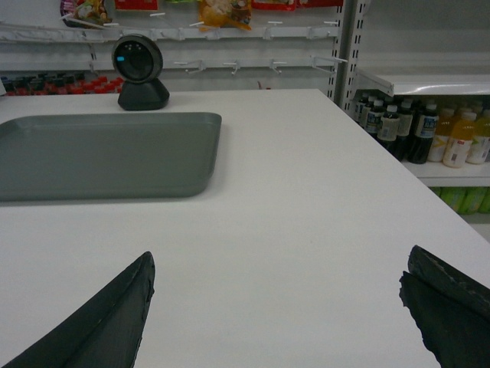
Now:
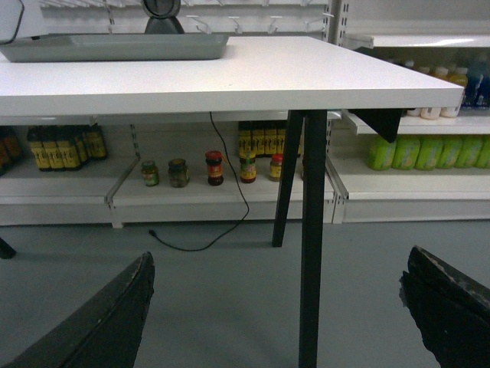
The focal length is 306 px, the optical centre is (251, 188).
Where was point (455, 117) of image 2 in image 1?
[482, 164]
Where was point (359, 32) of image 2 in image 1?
[372, 67]
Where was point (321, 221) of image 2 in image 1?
out of view
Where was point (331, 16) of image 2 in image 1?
[341, 48]
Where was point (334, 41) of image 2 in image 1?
[344, 76]
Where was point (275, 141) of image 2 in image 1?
hidden
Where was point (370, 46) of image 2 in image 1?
[389, 93]
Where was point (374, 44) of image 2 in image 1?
[394, 91]
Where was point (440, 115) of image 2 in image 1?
[466, 162]
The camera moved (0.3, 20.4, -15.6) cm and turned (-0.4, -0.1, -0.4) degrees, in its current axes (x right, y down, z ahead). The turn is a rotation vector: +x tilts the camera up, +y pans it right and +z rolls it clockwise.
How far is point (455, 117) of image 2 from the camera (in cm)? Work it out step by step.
In image 1: (482, 164)
Lens distortion: small
With the camera's turn undone = (482, 164) rotated by (0.4, 0.1, 0.4) degrees = (483, 163)
Parallax in y = 163 - 117 = 46 px
Pixels from centre = 163 - 188 = -25 px
Depth = (focal length * move down - pixels from centre * move ahead) / parallax = (306 * 20.4 - (-25) * (-15.6)) / 46 = (6242.4 - 390) / 46 = 5852.4 / 46 = 127.2 cm
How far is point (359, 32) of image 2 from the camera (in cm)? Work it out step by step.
In image 1: (372, 67)
Lens distortion: small
With the camera's turn undone = (372, 67) rotated by (0.4, 0.1, 0.4) degrees = (374, 65)
Parallax in y = 65 - 32 = 33 px
Pixels from centre = 65 - 188 = -123 px
Depth = (focal length * move down - pixels from centre * move ahead) / parallax = (306 * 20.4 - (-123) * (-15.6)) / 33 = (6242.4 - 1918.8) / 33 = 4323.6 / 33 = 131.0 cm
